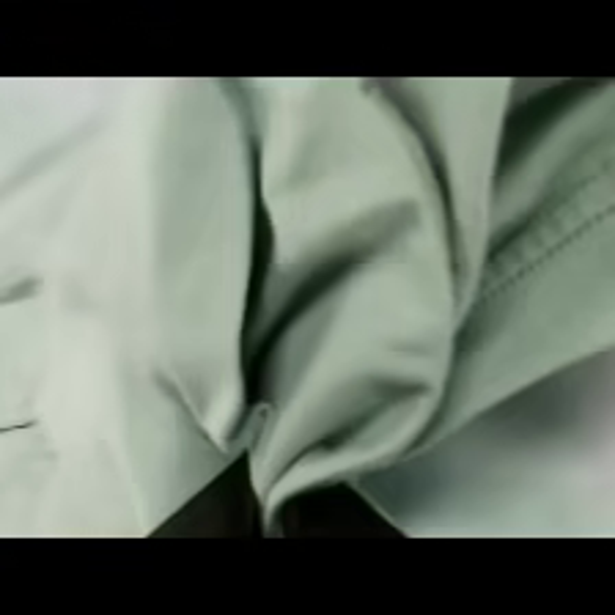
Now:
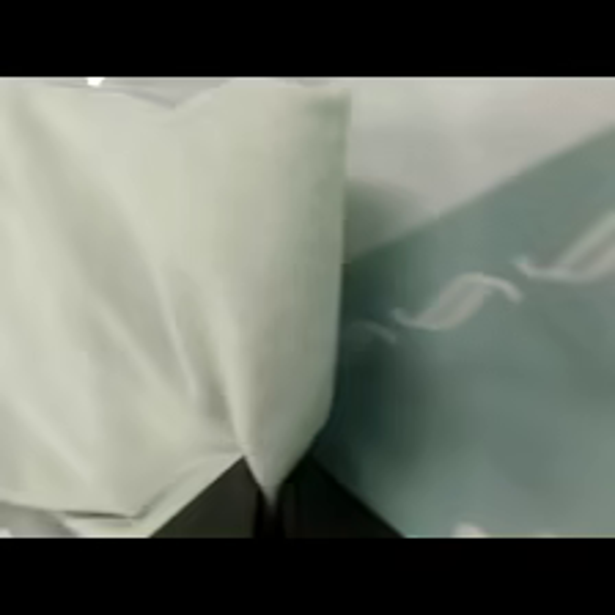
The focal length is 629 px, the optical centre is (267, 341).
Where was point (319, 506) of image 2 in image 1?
on the gripper
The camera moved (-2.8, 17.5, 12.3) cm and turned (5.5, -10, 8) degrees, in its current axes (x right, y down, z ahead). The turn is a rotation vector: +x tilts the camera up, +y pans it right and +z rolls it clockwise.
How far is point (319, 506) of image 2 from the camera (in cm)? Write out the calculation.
Match in image 1: it moves with the camera, so can't triangulate
Depth ≈ 14.6 cm
